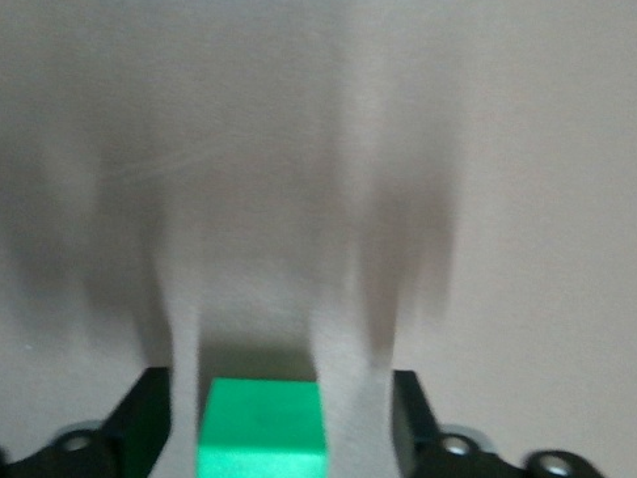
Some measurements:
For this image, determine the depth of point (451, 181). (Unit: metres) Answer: 0.157 metres
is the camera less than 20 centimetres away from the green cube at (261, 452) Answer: Yes
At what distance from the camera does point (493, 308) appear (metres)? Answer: 0.169 metres
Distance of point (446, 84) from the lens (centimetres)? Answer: 15.0 centimetres
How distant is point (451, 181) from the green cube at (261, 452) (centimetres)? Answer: 9.5 centimetres
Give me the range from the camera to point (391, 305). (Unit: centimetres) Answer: 16.6 centimetres
